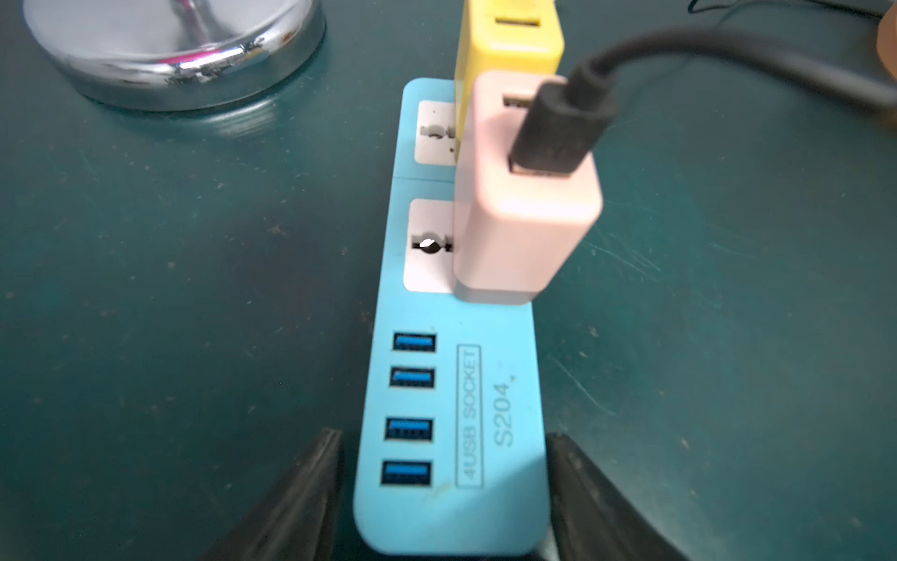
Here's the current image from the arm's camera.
Is the gripper pointing at the yellow adapter @ column 512, row 38 tightly enough, meaning within 5 cm? Return JSON.
Answer: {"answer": false}
gripper-frame offset to the pale pink block-shaped plastic adapter @ column 524, row 219? [cm] Return JSON. Count right and up and forward as positive.
Answer: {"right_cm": 2, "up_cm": 7, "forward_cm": 0}
what's the forward distance to the yellow adapter @ column 512, row 38 from the fingertips along the gripper's pointing direction
[cm] Return JSON.
Answer: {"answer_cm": 4}
